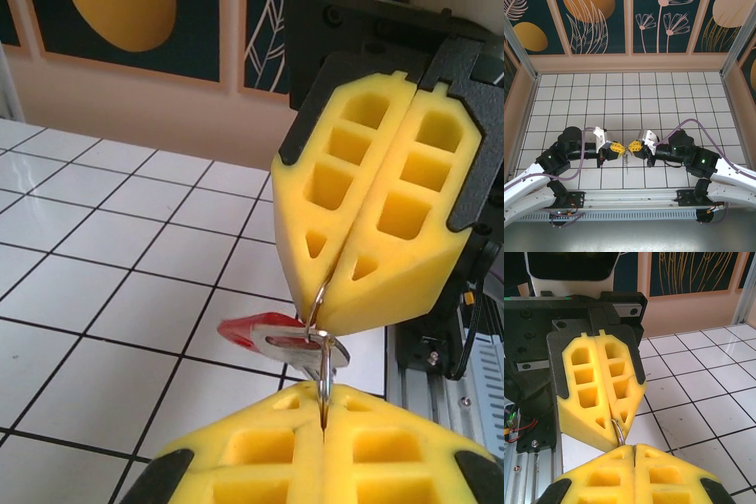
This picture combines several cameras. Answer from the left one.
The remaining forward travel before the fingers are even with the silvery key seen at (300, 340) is 0.5 in.
